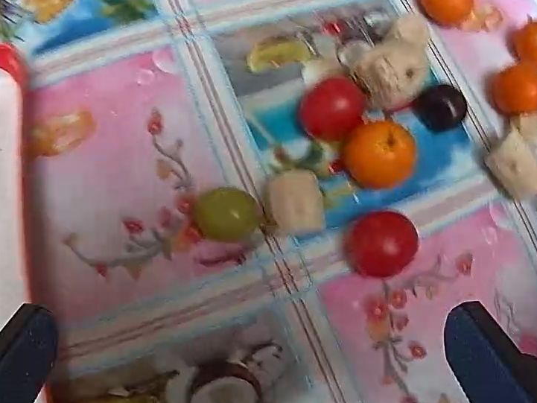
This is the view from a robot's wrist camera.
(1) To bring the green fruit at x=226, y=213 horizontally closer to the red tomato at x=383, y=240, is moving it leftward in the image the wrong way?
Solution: yes
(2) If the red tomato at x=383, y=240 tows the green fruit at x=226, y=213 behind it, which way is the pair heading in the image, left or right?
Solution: right
